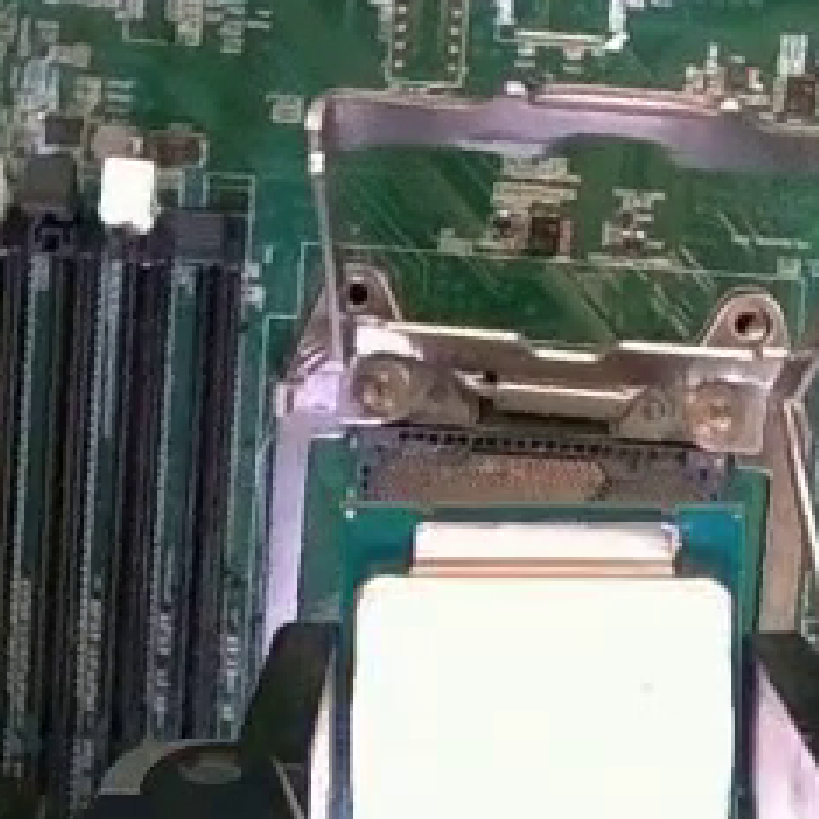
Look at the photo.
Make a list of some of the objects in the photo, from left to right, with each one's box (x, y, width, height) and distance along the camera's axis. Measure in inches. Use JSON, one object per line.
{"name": "black RAM slot", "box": [35, 245, 67, 560], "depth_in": 7.7}
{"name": "black RAM slot", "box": [52, 231, 78, 577], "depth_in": 7.9}
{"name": "black RAM slot", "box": [105, 252, 70, 511], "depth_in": 7.7}
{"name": "black RAM slot", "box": [172, 234, 70, 504], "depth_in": 7.8}

